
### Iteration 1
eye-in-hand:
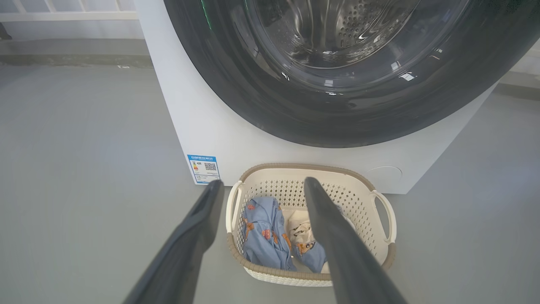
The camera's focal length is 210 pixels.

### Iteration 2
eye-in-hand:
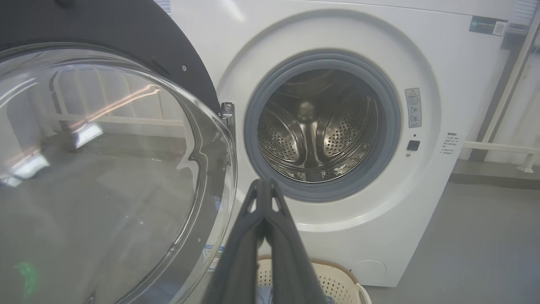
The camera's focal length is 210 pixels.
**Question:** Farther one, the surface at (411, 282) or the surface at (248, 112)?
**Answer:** Between the surface at (411, 282) and the surface at (248, 112), the object deeper in the scene is the surface at (411, 282).

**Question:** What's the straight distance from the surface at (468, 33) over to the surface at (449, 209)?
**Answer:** The 3D distance between the surface at (468, 33) and the surface at (449, 209) comes to 97.4 centimetres.

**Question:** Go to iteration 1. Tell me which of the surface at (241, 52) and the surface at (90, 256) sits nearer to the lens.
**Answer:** Comparing the surface at (241, 52) and the surface at (90, 256), the smaller distance from the camera belongs to the surface at (241, 52).

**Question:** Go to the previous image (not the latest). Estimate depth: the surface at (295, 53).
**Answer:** The surface at (295, 53) is at a depth of 34.5 centimetres.

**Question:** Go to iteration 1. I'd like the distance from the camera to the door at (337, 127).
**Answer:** The estimated depth of the door at (337, 127) from the camera is 35.7 centimetres.

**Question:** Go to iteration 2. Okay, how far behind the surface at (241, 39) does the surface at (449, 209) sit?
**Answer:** Relative to the surface at (241, 39), the surface at (449, 209) is further back by 61.6 centimetres.

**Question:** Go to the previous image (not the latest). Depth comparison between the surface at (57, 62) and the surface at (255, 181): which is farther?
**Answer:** Checking the surface at (57, 62) against the surface at (255, 181), the farther from the camera turns out to be the surface at (57, 62).

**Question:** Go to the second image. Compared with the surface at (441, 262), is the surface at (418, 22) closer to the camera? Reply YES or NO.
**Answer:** YES

